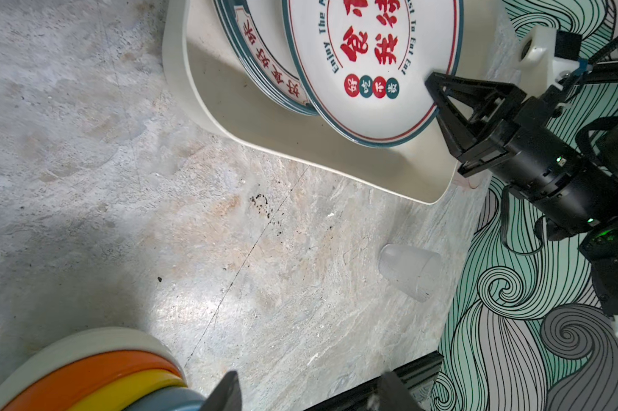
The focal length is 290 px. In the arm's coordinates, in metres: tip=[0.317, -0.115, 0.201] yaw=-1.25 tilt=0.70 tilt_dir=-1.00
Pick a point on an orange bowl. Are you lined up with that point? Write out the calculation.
Orange bowl: pixel (48, 398)
Going straight down, the gripper lands at: (157, 229)
Gap right in the image ≈ -0.076 m
Gap up in the image ≈ -0.048 m
Image right, in the arm's axes = (cos(yaw), sin(yaw)) = (cos(-1.25), sin(-1.25)) = (0.315, -0.949)
Image up, in the arm's axes = (-sin(yaw), cos(yaw)) = (0.949, 0.315)
Move = gap right × image right + gap up × image up = -0.076 × (0.315, -0.949) + (-0.048) × (0.949, 0.315) = (-0.069, 0.057) m
Goal = tip + move = (0.317, -0.115) + (-0.069, 0.057) = (0.248, -0.058) m
Distance to move = √((-0.069)² + 0.057²) = 0.089 m
Lined up (within 0.02 m)? 0.089 ≥ 0.02, so no
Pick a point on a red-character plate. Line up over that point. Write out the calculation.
Red-character plate: pixel (373, 16)
Going straight down, the gripper lands at: (157, 229)
Gap right in the image ≈ 0.188 m
Gap up in the image ≈ 0.167 m
Image right, in the arm's axes = (cos(yaw), sin(yaw)) = (cos(-1.25), sin(-1.25)) = (0.315, -0.949)
Image up, in the arm's axes = (-sin(yaw), cos(yaw)) = (0.949, 0.315)
Move = gap right × image right + gap up × image up = 0.188 × (0.315, -0.949) + 0.167 × (0.949, 0.315) = (0.218, -0.126) m
Goal = tip + move = (0.317, -0.115) + (0.218, -0.126) = (0.535, -0.241) m
Distance to move = √(0.218² + (-0.126)²) = 0.252 m
Lined up before moving (within 0.02 m)? 0.252 ≥ 0.02, so no
